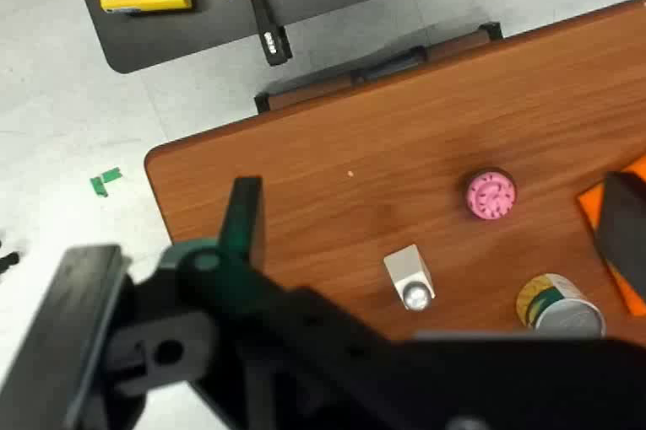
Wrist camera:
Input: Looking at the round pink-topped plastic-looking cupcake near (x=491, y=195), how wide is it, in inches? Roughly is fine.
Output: Around 2 inches across.
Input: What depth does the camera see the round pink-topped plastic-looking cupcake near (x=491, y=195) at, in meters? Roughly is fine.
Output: About 0.59 meters from the camera.
